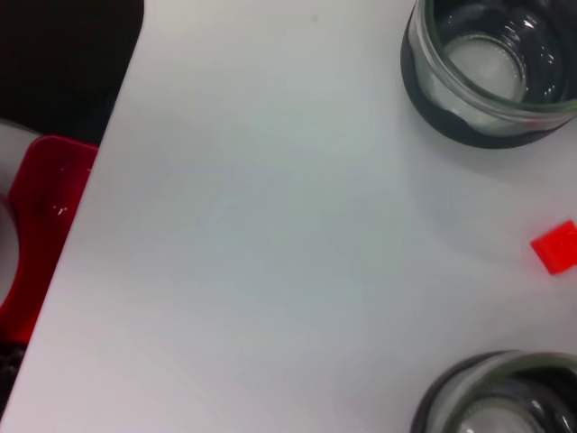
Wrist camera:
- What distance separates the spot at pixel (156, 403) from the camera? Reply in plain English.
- The spot at pixel (156, 403) sits about 20.9 cm away.
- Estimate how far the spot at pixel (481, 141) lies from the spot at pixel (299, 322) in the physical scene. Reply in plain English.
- About 10.3 cm.
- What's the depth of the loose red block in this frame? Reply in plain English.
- Somewhere near 22.2 cm.
